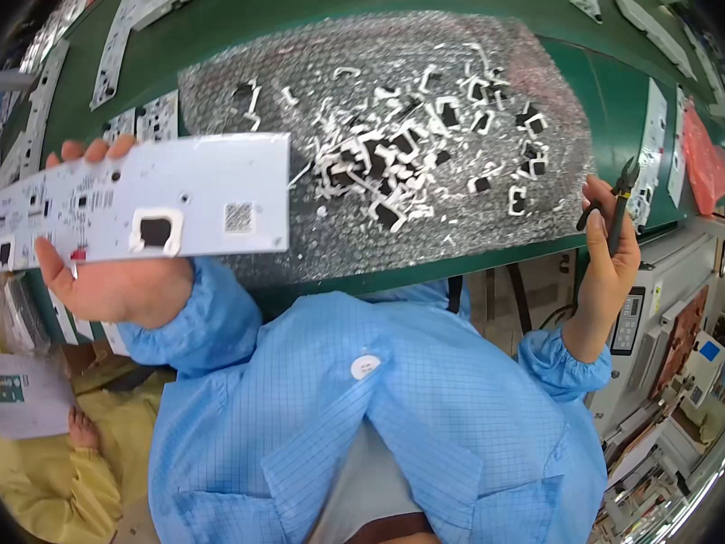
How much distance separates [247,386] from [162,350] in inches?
2.71

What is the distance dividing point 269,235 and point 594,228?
264mm

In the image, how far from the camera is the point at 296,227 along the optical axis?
0.293 meters

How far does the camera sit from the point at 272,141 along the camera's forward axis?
0.503 ft

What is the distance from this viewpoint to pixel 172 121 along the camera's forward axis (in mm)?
241

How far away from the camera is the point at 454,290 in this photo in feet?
1.286

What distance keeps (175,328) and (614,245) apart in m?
0.355

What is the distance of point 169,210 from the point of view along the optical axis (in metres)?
0.132

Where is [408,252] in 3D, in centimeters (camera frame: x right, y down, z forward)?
(5.0, -2.1, 30.0)

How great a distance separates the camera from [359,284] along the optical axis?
0.316 m

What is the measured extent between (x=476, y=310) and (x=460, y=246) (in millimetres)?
765

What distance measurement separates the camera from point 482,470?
125 mm

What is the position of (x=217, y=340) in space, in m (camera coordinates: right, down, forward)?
(-0.119, 0.056, 0.201)

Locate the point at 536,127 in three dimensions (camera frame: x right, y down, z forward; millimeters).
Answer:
(207, -172, 250)

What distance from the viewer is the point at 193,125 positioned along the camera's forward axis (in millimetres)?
240

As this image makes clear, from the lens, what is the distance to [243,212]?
14.9 cm

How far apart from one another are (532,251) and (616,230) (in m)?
0.129
